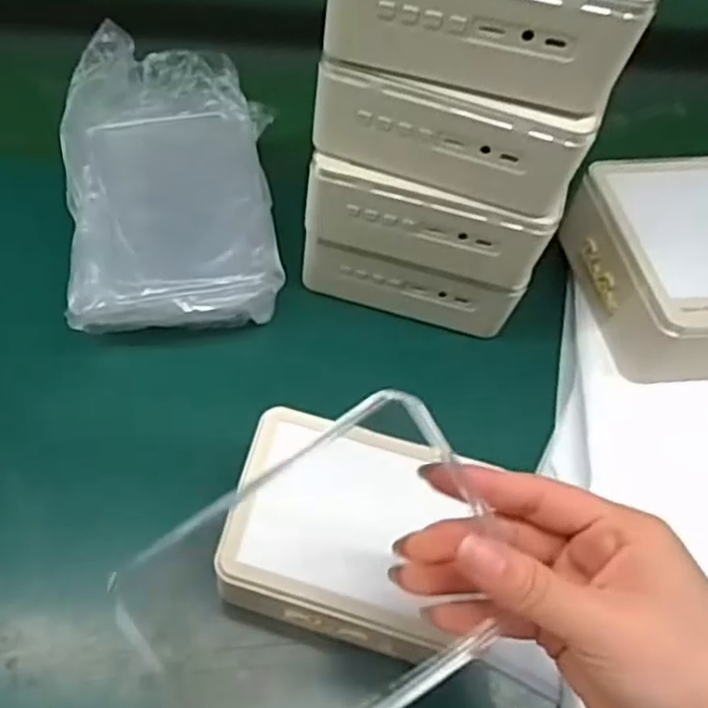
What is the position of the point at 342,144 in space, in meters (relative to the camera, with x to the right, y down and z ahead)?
(-0.010, -0.114, 0.423)

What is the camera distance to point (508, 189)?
418 millimetres

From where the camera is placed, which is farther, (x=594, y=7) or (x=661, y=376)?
(x=661, y=376)

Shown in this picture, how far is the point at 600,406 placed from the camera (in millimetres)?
481

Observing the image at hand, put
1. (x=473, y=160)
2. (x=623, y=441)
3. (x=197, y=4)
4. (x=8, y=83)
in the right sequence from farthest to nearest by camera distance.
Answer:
(x=197, y=4)
(x=8, y=83)
(x=623, y=441)
(x=473, y=160)

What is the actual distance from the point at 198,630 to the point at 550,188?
0.300 metres

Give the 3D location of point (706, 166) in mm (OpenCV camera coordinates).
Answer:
(223, -120, 549)

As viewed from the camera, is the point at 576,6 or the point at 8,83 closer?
the point at 576,6

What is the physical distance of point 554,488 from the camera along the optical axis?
30.5 cm

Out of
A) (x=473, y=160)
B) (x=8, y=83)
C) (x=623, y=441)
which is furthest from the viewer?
(x=8, y=83)

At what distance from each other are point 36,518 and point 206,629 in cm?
12.0

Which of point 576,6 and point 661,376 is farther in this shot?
point 661,376

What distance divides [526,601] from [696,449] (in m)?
0.244

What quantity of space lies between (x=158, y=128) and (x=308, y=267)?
5.77 inches

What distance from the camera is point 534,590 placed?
0.277 meters

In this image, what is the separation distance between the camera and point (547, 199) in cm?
41.7

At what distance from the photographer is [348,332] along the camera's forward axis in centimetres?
52.0

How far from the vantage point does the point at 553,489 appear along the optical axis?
30.5 centimetres

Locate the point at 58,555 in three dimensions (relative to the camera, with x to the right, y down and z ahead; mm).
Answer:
(-174, 118, 401)

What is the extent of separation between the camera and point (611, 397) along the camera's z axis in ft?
1.588

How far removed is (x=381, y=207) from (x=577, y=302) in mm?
170

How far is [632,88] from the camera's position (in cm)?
80.5

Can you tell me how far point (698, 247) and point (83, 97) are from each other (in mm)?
411
